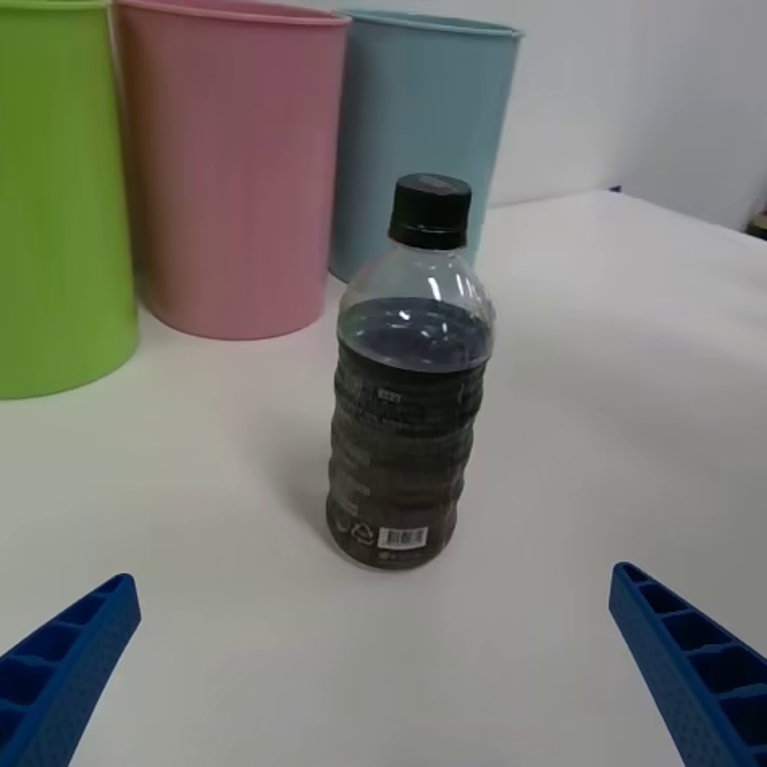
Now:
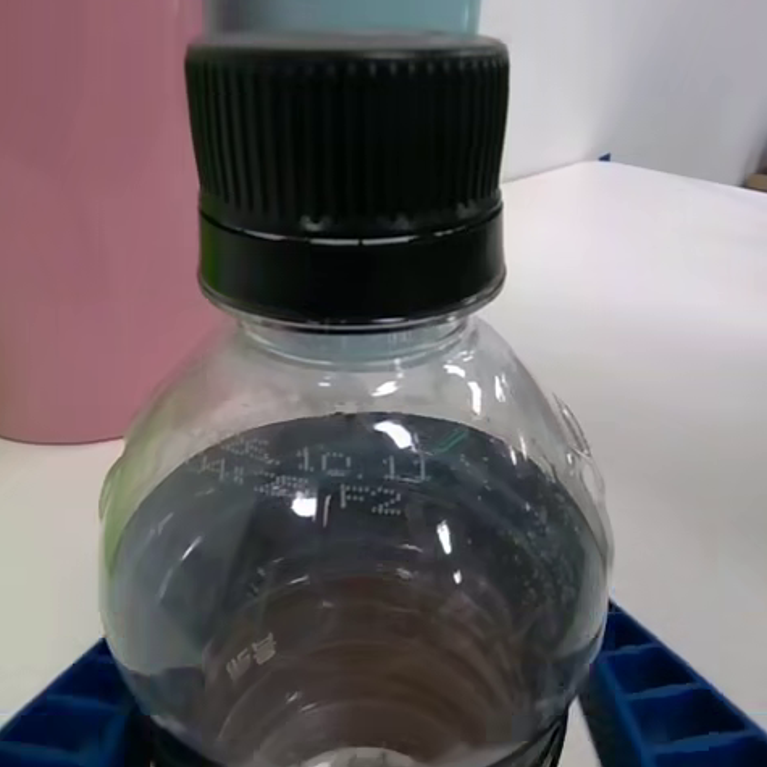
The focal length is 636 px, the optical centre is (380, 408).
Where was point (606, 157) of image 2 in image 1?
[616, 188]
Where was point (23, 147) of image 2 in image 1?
[240, 160]
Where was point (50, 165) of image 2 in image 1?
[251, 171]
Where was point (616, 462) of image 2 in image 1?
[556, 387]
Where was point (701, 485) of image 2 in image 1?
[604, 404]
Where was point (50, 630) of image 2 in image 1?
[228, 420]
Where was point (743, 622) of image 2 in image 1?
[601, 464]
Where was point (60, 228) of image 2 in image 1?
[248, 206]
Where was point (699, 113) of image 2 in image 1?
[707, 159]
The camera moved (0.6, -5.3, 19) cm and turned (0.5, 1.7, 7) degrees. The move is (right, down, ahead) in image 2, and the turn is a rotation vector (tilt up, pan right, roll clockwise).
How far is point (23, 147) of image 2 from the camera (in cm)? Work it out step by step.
Match in image 1: (240, 160)
Lens distortion: small
With the camera's turn undone = (240, 160) rotated by (-0.5, -1.7, -7) degrees = (192, 185)
Disparity in x = 192 - 23 = 169 px
Pixels from centre = 192 - 380 = -188 px
Depth = (focal length * move right - pixels from centre * move ahead) / disparity = (636 * 0.6 - (-188) * 19) / 169 = (381.6 - (-3572)) / 169 = 3953.6 / 169 = 23.4 cm
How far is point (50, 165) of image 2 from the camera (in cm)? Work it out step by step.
Match in image 1: (251, 171)
Lens distortion: small
With the camera's turn undone = (251, 171) rotated by (-0.5, -1.7, -7) degrees = (204, 194)
Disparity in x = 204 - 50 = 154 px
Pixels from centre = 204 - 380 = -176 px
Depth = (focal length * move right - pixels from centre * move ahead) / disparity = (636 * 0.6 - (-176) * 19) / 154 = (381.6 - (-3344)) / 154 = 3725.6 / 154 = 24.2 cm
